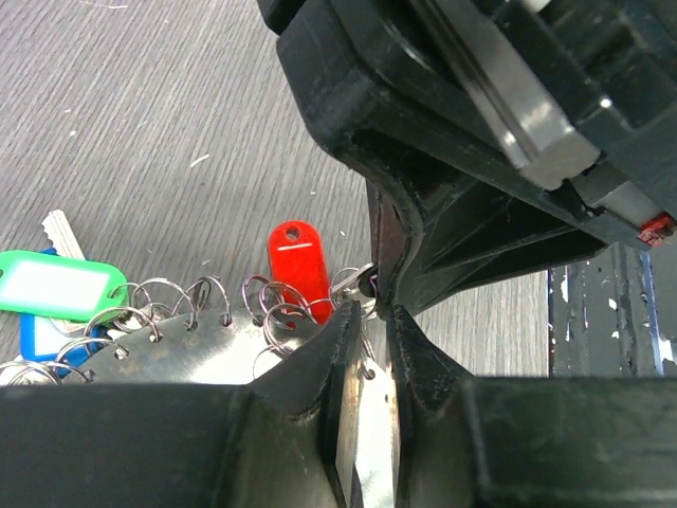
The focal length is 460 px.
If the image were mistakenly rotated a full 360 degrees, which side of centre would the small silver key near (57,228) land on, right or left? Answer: Left.
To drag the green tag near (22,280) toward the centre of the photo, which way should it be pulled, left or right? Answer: Right.
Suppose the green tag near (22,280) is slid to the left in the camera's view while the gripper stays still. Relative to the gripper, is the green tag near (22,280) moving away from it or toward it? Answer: Away from it.
